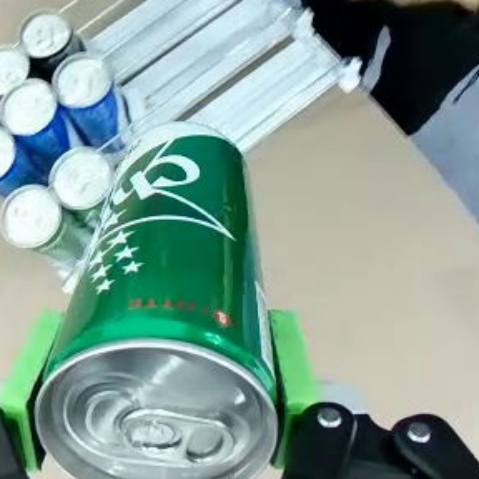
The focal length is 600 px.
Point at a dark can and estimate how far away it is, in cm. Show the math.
Position in the image: (49, 40)
Endpoints: (30, 57), (67, 22)
Apparent size = √((67 − 30)² + (57 − 22)²) = 51 px
True size ≈ 4.8 cm
Depth = focal length × true size ÷ apparent size = 600 × 4.8 ÷ 51 = 56.5 cm
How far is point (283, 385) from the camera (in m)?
0.113
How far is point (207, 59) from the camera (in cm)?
64.9
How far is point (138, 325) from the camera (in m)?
0.103
